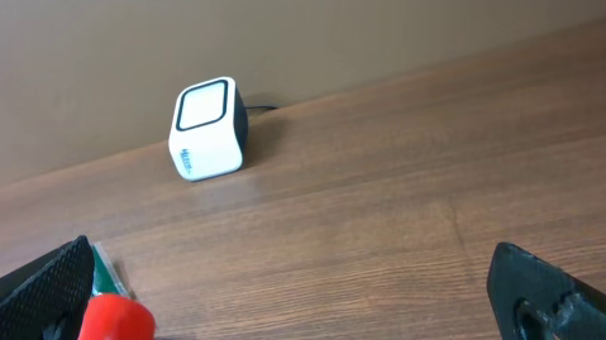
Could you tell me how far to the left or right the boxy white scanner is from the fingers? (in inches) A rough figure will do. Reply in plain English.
About 4 inches to the left.
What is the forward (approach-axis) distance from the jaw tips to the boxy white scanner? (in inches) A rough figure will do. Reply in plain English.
Looks like 15 inches.
